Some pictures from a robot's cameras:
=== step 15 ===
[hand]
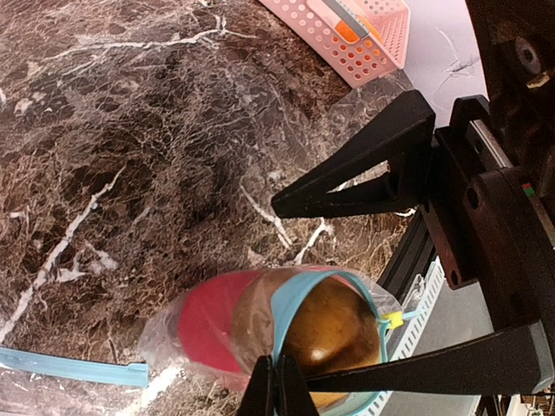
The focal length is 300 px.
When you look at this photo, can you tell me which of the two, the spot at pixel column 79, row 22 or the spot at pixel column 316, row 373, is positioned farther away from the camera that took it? the spot at pixel column 79, row 22
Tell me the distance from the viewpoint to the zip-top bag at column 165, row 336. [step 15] 0.187 m
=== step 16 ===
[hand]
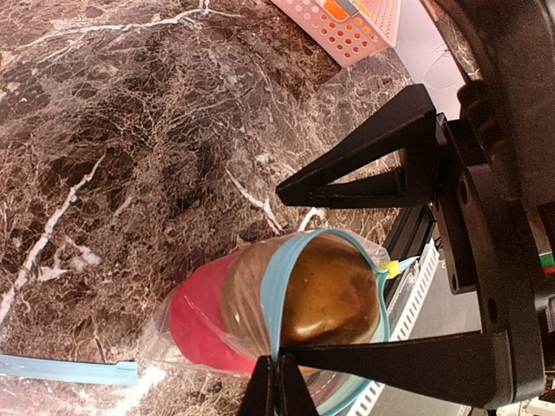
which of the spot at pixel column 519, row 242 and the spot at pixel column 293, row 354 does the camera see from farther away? the spot at pixel column 293, row 354
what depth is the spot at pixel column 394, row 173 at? 0.143 m
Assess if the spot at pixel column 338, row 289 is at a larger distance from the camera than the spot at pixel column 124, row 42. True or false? false
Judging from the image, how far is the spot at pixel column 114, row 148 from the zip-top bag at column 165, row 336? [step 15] 0.141 m
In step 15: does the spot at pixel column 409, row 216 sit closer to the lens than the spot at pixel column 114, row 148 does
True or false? false
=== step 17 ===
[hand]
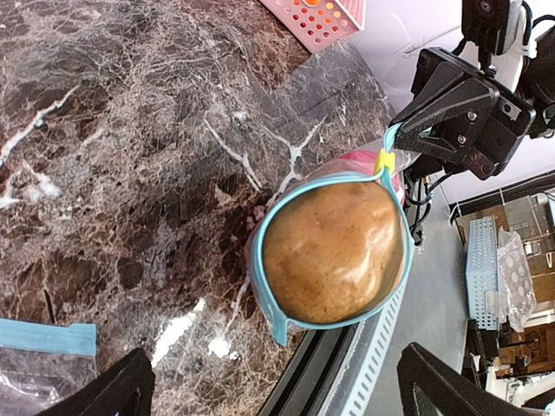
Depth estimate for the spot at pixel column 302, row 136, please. 0.295 m
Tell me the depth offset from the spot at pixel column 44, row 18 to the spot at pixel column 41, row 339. -0.032 m
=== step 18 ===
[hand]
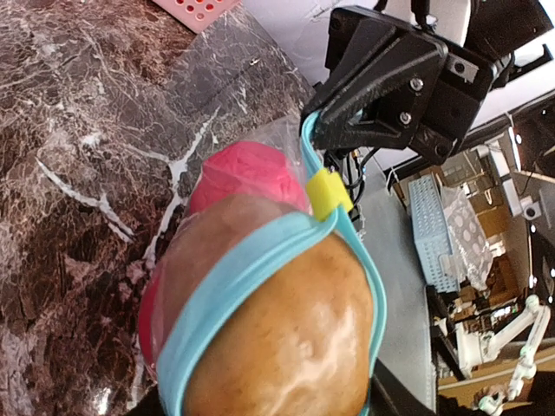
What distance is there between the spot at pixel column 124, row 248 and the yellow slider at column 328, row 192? 0.122 m
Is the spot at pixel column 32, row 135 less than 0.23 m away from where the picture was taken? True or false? true
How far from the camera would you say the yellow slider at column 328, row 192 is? 0.083 m
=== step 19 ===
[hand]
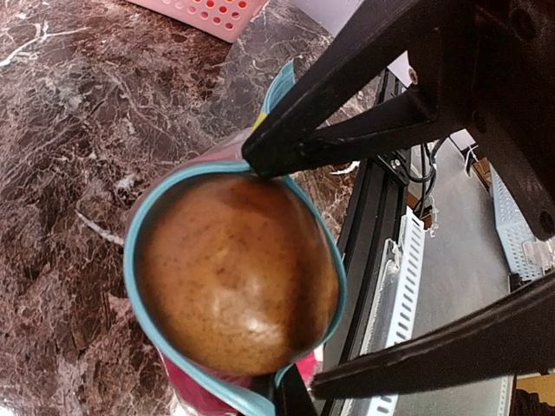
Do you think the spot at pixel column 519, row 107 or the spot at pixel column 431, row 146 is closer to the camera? the spot at pixel column 519, row 107
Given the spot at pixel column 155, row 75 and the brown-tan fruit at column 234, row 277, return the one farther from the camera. the spot at pixel column 155, row 75
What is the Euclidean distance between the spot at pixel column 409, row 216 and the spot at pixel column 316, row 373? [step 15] 0.350 m
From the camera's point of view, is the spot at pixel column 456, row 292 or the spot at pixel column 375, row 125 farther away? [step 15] the spot at pixel column 456, row 292
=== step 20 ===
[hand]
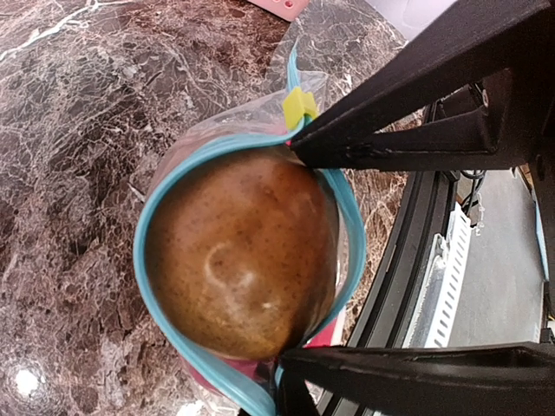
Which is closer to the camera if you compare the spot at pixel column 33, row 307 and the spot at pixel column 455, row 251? the spot at pixel column 33, row 307
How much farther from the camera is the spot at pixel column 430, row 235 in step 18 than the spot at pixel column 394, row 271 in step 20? 0.350 m
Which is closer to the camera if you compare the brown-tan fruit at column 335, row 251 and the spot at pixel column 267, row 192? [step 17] the brown-tan fruit at column 335, row 251
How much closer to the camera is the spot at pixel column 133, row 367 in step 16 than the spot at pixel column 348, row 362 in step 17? 0.085 m
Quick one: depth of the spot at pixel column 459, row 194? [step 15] 0.110 m
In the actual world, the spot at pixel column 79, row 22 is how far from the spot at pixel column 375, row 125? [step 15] 0.264 m
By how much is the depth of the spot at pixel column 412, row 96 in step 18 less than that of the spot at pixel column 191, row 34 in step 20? 0.085 m
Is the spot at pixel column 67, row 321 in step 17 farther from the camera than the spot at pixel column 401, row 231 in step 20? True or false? false
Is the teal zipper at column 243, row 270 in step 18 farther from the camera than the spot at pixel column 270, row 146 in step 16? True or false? false
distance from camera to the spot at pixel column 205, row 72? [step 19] 0.260 m
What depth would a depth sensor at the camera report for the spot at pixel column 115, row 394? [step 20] 0.124 m
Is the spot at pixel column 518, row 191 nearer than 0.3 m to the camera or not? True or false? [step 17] false
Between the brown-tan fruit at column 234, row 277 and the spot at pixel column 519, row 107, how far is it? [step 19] 0.093 m
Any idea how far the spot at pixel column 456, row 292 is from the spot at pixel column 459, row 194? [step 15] 0.437 m
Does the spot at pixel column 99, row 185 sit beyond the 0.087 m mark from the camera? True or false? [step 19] true
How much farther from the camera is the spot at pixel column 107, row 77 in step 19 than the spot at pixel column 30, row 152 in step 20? 0.064 m
